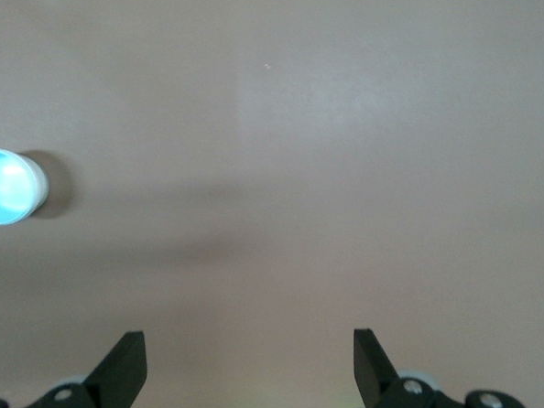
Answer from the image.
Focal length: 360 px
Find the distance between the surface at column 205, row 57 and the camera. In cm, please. 58.8
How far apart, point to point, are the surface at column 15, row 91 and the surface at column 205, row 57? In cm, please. 33.1
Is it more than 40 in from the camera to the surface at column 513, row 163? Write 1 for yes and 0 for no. 0
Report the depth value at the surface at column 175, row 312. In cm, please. 66.7
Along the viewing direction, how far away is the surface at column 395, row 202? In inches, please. 24.6
